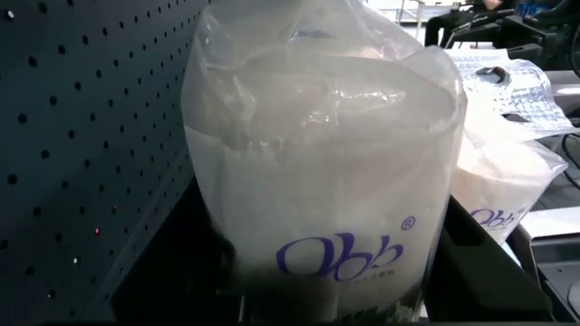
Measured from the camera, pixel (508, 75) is 9 inches away.
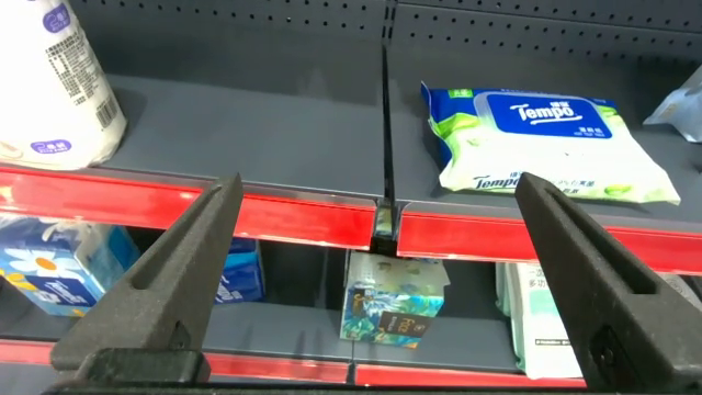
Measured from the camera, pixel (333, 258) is 29 inches away.
